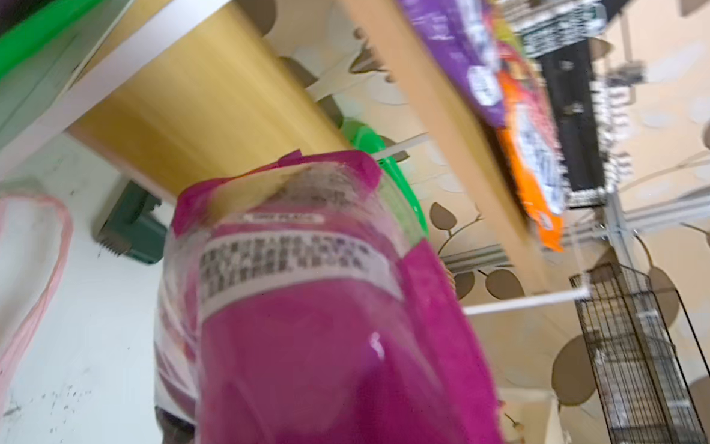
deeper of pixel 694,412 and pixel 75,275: pixel 694,412
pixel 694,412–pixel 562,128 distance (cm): 53.7
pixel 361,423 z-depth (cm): 6.5
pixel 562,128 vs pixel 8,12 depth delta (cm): 16.5
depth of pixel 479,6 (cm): 20.3
